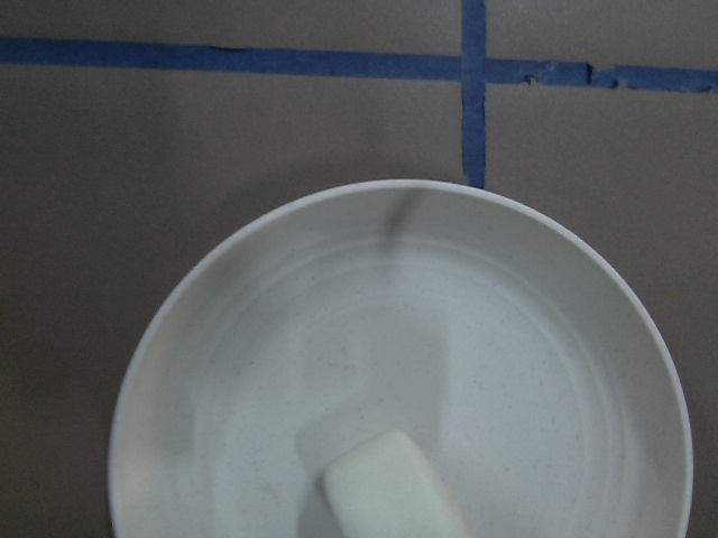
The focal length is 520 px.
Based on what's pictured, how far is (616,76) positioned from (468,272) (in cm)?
10.3

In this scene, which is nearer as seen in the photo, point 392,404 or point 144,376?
point 144,376

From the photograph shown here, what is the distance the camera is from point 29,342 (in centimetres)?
19.8

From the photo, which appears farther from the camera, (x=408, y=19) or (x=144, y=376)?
(x=408, y=19)

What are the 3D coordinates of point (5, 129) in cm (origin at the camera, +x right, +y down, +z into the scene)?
(-13.5, -5.4, 19.7)

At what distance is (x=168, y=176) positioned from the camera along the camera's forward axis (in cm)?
20.1

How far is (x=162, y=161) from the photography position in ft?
0.660

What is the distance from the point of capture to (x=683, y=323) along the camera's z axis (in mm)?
215

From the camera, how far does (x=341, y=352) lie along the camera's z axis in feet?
0.658

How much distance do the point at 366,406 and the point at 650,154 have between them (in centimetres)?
15.4

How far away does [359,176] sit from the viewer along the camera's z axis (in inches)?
8.08

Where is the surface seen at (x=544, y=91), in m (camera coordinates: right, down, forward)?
(0.075, -0.073, 0.211)

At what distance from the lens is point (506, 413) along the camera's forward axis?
0.204 m

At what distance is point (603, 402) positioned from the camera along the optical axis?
0.655 feet

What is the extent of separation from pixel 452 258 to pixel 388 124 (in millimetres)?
59

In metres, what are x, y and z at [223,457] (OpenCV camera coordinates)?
(-0.051, 0.070, 0.195)

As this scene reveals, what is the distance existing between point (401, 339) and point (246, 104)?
0.109 meters

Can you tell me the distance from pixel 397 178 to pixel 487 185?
0.119 feet

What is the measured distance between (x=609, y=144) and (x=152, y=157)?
0.600 feet

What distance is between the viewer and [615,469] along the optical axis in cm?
19.9

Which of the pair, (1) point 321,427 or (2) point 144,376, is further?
(1) point 321,427
